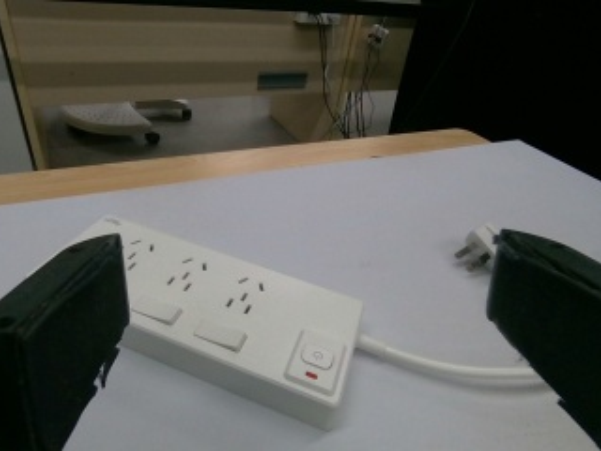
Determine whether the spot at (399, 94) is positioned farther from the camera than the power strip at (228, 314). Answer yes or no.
Yes
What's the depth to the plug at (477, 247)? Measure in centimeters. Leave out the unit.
36.5
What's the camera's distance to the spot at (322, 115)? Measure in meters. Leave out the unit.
1.862
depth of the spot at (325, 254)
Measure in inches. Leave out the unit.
14.2
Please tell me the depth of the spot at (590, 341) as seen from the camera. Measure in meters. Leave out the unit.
0.073
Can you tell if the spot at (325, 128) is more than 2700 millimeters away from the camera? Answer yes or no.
No
